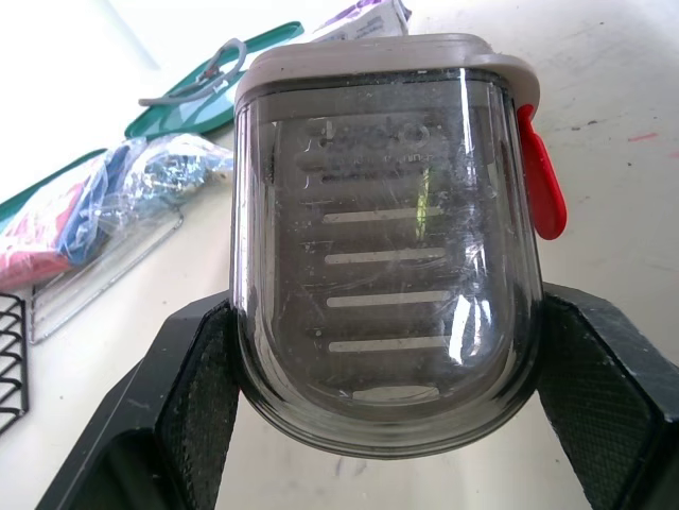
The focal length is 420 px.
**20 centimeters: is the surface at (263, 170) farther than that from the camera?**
no

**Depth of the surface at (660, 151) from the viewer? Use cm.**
20.0 centimeters

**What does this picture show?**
A clear plastic container with a light-coloured lid and a red tab is held between two black gripper fingers above a pale surface, with trays and plastic-wrapped items in the background.

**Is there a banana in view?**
No, there is no banana in view.

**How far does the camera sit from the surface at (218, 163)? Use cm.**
38.2 centimeters

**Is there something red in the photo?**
Yes, there is.

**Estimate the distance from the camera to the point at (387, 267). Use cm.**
8.5 centimeters

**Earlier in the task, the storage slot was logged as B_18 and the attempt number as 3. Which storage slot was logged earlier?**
Slot B_18

